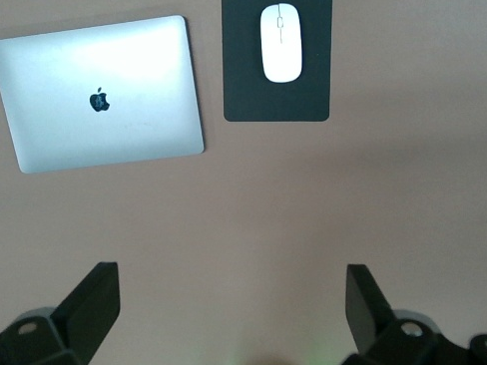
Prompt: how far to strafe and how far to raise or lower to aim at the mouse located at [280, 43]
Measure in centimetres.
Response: right 4.5 / up 16.4

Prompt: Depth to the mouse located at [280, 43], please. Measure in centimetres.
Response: 56.4

